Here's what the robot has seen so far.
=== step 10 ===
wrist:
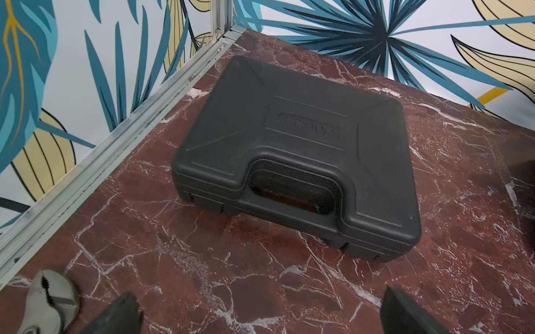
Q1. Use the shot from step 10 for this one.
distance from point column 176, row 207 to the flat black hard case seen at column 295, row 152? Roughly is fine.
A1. Roughly 14 centimeters

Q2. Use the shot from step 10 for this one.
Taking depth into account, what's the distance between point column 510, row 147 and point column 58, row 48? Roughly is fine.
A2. Roughly 62 centimeters

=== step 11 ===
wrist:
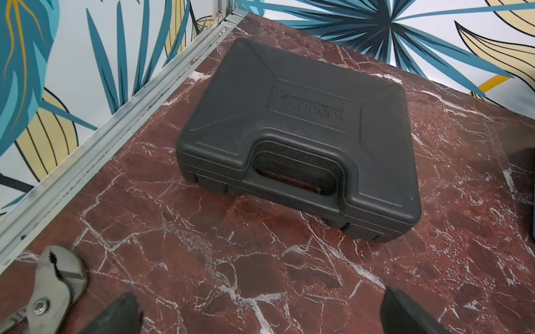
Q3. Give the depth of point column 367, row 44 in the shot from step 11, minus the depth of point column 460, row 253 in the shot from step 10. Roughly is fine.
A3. 19 centimeters

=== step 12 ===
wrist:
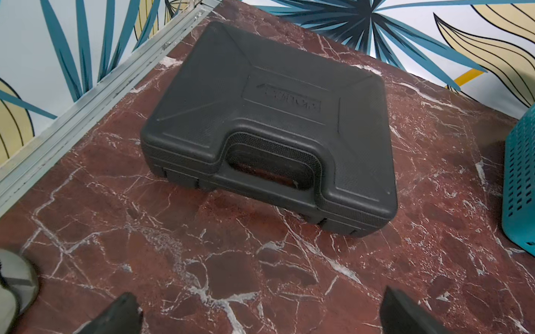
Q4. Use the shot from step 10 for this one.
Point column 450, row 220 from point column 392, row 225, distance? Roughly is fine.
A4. Roughly 15 centimeters

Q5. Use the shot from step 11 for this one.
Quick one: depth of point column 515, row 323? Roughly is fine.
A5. Roughly 25 centimeters

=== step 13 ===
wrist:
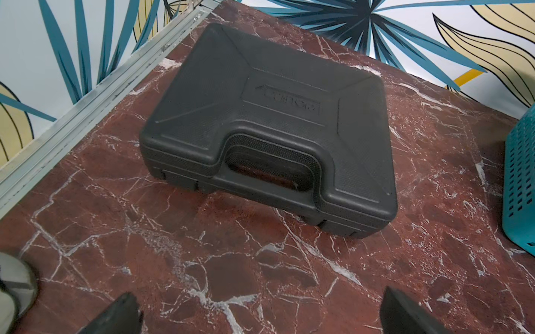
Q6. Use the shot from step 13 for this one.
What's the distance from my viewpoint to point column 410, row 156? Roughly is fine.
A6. Roughly 35 centimeters

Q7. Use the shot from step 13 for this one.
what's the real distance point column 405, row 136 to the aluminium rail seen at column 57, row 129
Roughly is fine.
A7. Roughly 46 centimeters

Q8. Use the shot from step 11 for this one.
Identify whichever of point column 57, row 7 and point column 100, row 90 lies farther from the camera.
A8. Point column 100, row 90

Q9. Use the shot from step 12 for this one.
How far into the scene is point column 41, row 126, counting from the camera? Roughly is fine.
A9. Roughly 30 centimeters

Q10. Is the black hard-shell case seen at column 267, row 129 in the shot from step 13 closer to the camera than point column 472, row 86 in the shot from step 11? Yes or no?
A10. Yes

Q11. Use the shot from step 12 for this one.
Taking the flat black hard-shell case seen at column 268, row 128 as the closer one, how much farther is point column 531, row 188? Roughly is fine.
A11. Roughly 5 centimeters

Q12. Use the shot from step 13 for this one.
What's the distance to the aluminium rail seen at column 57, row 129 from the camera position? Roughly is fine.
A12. Roughly 30 centimeters

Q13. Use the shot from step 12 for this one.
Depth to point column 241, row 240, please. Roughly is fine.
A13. Roughly 24 centimeters

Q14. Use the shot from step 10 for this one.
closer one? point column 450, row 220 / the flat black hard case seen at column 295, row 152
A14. The flat black hard case seen at column 295, row 152

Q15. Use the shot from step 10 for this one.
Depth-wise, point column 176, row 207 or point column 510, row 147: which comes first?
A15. Point column 176, row 207

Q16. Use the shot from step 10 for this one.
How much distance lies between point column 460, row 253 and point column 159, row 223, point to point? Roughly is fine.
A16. Roughly 33 centimeters

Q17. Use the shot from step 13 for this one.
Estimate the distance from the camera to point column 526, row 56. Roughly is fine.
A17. Roughly 41 centimeters

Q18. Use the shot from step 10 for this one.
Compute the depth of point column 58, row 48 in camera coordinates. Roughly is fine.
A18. Roughly 25 centimeters

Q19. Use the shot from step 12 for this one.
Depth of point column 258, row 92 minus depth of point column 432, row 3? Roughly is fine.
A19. Roughly -15 centimeters

